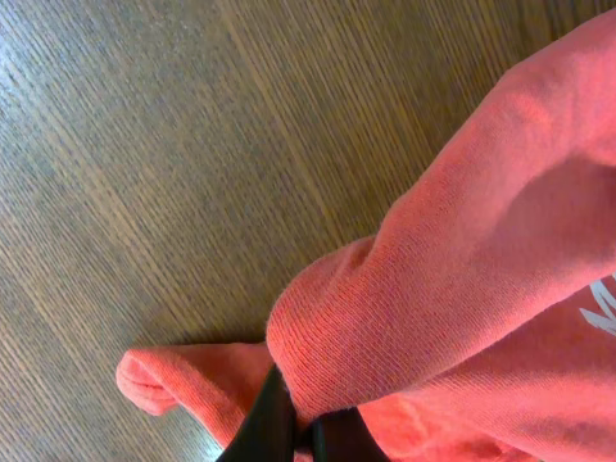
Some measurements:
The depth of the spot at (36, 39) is 15.1 centimetres.
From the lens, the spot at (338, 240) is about 17.9 centimetres away.
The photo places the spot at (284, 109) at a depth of 16.4 centimetres.
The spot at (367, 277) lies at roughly 9.0 centimetres from the camera.
